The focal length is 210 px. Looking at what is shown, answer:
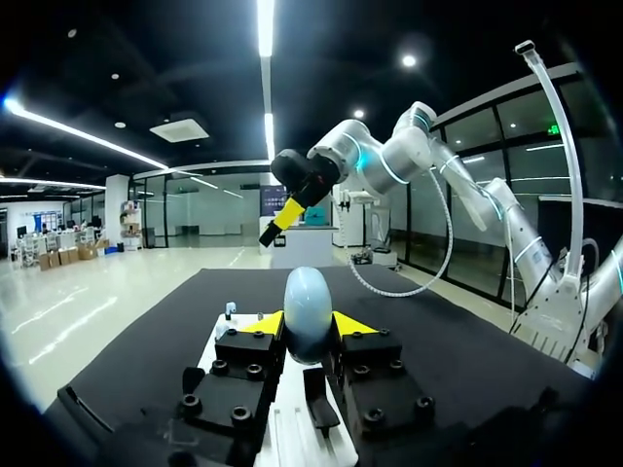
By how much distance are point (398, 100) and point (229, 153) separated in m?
3.521

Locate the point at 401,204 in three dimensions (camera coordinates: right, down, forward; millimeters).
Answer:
(1612, -600, 3549)

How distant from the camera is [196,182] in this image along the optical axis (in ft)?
14.020

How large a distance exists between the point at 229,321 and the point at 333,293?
258 mm

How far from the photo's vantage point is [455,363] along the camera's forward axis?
0.602ft

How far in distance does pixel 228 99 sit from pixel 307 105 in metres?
1.142

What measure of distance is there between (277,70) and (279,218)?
2.388 m

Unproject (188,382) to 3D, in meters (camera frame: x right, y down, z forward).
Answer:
(-0.123, 0.142, 0.133)

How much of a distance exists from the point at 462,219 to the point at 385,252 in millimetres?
1250

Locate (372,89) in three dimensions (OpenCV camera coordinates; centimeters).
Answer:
(75.2, -192.5, 210.3)

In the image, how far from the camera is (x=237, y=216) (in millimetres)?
4502

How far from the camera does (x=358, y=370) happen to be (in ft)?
0.221

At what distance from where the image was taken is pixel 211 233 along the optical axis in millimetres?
4389

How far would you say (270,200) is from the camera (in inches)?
161.28

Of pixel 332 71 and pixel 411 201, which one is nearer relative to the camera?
pixel 332 71

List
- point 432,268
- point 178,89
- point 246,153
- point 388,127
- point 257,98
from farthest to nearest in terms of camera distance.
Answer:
point 246,153 > point 388,127 > point 432,268 > point 257,98 > point 178,89

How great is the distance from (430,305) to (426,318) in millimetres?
64

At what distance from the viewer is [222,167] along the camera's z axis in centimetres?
435.8

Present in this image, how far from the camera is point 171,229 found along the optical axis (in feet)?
13.705

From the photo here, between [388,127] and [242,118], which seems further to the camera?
[388,127]

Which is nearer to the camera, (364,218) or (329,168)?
(329,168)

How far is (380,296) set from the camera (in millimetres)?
456

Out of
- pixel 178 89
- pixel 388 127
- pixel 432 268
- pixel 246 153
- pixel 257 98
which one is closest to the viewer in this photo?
pixel 178 89
